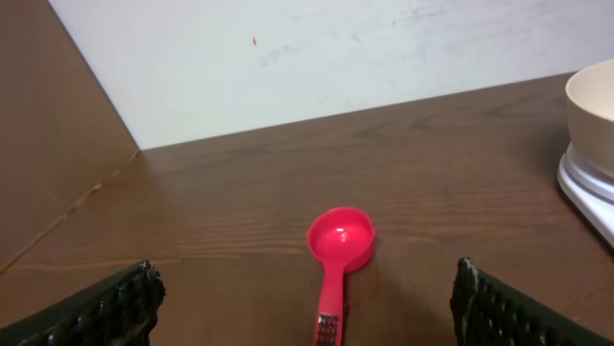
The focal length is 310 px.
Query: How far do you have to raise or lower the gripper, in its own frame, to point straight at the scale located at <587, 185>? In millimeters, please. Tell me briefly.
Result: Move 56 mm down.
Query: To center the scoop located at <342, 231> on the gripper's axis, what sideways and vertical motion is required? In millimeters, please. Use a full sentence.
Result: The gripper should go 34 mm to the right and 126 mm down.
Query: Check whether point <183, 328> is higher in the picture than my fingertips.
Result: No.
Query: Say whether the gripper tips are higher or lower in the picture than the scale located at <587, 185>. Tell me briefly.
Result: In the picture, the gripper tips appear lower than the scale located at <587, 185>.
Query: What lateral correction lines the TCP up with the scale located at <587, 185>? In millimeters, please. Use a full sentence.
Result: The sideways correction needed to align the end effector with the scale located at <587, 185> is 243 mm to the right.
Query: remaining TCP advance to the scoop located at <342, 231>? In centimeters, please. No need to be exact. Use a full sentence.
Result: In the pointing direction, the distance still to close between the jaws and the scoop located at <342, 231> is 20 cm.
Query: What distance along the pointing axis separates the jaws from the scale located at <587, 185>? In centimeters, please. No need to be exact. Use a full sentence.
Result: The along-axis distance from the fingertips to the scale located at <587, 185> works out to 17 cm.
